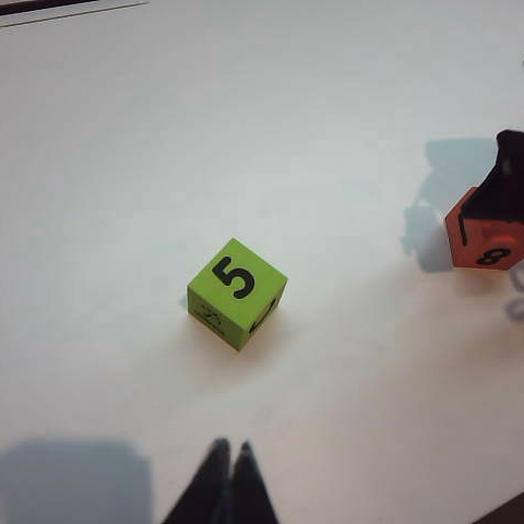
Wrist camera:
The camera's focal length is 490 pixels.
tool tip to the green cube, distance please 9.7 inches
